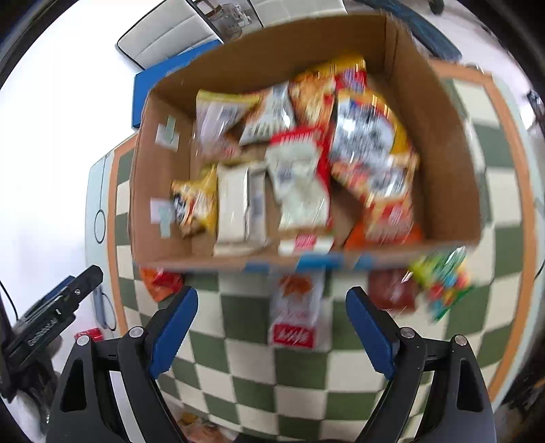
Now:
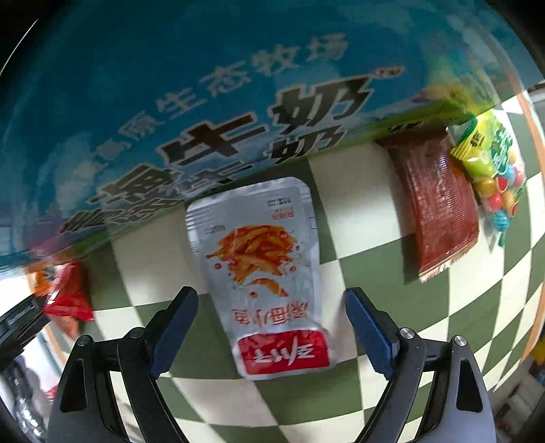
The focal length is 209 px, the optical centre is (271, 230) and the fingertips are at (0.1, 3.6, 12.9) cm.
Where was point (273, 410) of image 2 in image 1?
[276, 370]
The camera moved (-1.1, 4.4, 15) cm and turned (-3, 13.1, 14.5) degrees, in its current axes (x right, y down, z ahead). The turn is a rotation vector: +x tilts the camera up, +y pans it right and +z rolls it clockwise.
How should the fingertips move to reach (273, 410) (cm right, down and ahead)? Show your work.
In image 1: (276, 370)
Lens distortion: too large to triangulate
Depth by eye ≈ 14.0 cm
Right of the camera ≈ 0.2 cm
Down from the camera ≈ 16.7 cm
Offset = (right, down, depth) - fingertips = (0.2, 16.7, 14.0) - (0.1, 3.6, 12.9) = (0.1, 13.1, 1.1) cm
If I closed now, would that point be between the fingertips? no
